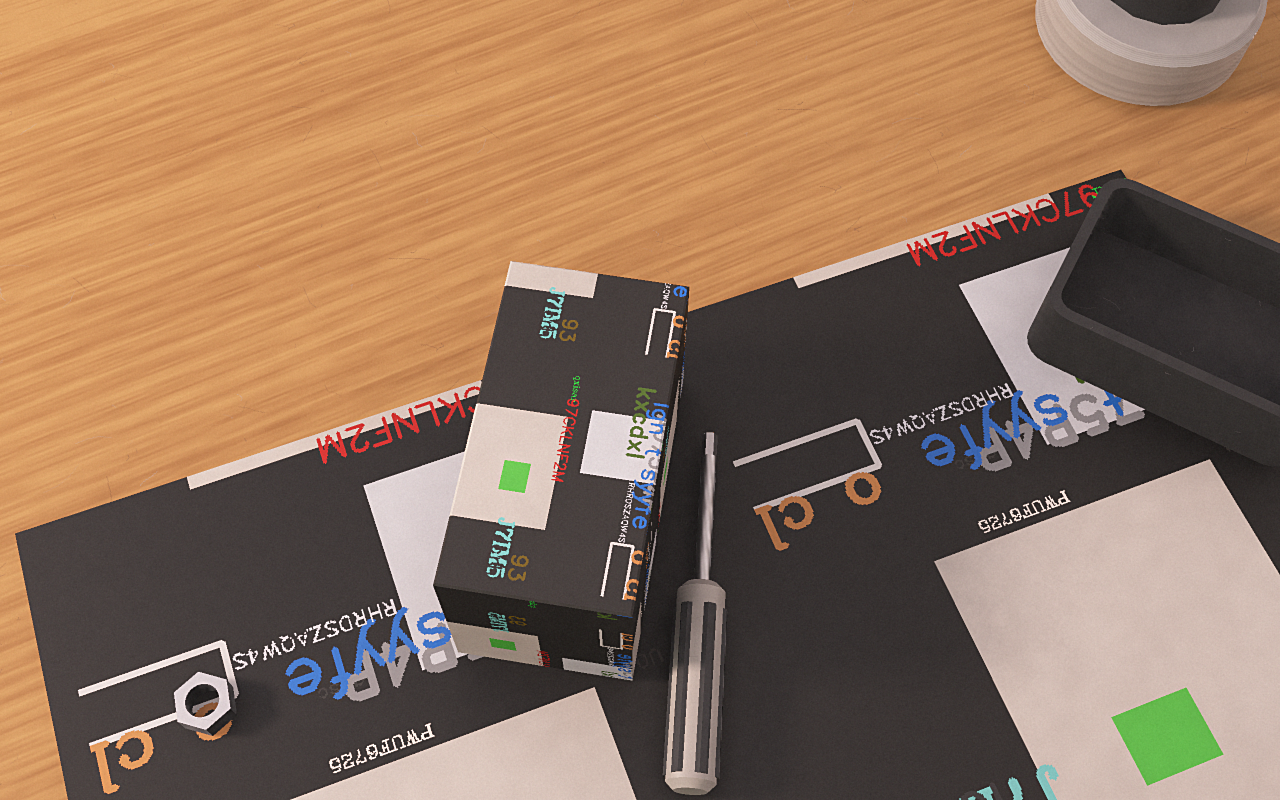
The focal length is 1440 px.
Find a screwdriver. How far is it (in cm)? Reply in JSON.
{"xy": [697, 658], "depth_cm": 52.5}
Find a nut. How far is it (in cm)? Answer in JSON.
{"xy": [194, 692], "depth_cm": 53.2}
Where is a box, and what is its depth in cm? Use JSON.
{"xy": [565, 471], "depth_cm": 49.3}
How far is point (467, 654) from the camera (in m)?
0.544
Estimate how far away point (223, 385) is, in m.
0.596
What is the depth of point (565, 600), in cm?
47.2
